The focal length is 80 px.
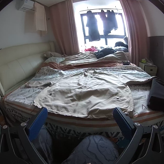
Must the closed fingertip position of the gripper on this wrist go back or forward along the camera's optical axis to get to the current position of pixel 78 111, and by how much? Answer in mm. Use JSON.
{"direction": "forward", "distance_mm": 214}

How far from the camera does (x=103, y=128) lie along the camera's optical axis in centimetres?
28.2

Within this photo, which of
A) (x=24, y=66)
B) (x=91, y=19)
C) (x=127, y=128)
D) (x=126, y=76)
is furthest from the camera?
(x=91, y=19)

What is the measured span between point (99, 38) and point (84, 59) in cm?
118.4

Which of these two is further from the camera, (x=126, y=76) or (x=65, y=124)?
(x=126, y=76)

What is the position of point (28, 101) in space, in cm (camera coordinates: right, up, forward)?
(-39.1, -13.5, 48.0)

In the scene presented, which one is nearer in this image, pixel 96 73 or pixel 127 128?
pixel 127 128

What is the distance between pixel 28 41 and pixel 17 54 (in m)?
0.554

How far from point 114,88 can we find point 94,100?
7.65 inches

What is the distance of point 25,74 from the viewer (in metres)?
1.068

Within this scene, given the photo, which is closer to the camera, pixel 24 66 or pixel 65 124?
pixel 65 124

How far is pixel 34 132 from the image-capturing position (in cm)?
6.3

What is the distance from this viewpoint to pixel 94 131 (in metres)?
0.289

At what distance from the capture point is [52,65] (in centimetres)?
127.8

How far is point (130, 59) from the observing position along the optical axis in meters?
1.609

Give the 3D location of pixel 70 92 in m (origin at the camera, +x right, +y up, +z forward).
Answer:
(-0.078, -0.071, 0.513)

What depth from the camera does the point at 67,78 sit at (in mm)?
849

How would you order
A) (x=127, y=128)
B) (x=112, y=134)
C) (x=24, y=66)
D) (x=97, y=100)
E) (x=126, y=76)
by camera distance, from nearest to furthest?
(x=127, y=128) < (x=112, y=134) < (x=97, y=100) < (x=126, y=76) < (x=24, y=66)

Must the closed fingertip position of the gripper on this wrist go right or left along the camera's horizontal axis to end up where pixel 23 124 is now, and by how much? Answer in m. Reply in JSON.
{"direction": "left", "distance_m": 0.064}

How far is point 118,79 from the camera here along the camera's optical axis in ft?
2.182

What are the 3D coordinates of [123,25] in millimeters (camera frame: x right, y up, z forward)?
(1543, 2136, 2148)

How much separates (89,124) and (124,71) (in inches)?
32.44

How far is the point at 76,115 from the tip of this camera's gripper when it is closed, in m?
0.211

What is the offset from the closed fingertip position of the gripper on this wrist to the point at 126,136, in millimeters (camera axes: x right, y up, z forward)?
(52, -16, -64)

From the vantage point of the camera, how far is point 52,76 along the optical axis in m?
1.033

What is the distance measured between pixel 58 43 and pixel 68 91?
186.1 centimetres

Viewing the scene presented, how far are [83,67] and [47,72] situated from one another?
573mm
